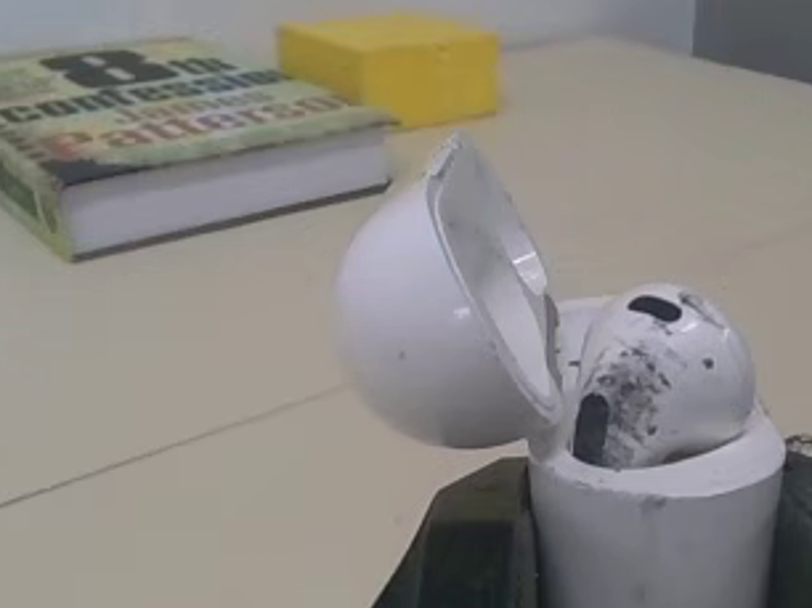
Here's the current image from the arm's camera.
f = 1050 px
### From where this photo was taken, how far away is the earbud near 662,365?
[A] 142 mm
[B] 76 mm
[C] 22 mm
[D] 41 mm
B

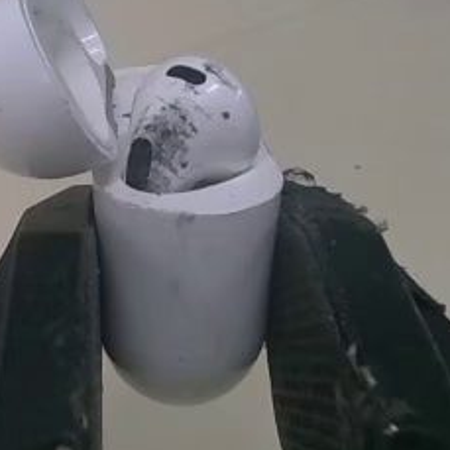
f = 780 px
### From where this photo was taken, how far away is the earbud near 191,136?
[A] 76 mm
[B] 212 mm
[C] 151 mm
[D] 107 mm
A

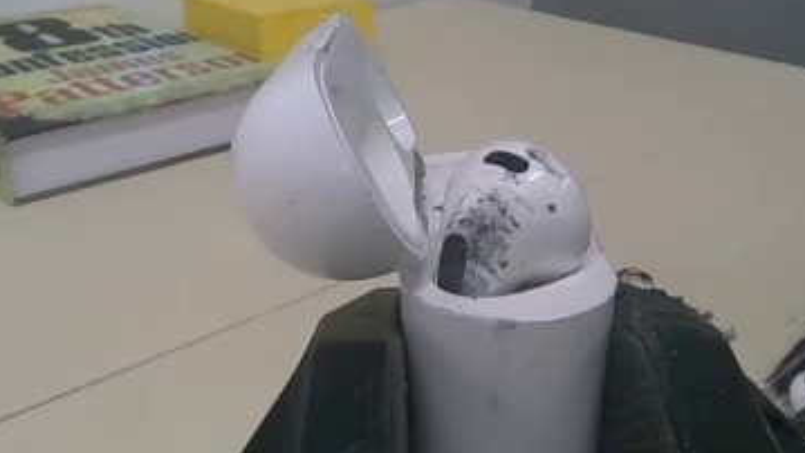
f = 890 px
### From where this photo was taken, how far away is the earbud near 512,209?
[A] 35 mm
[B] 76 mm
B

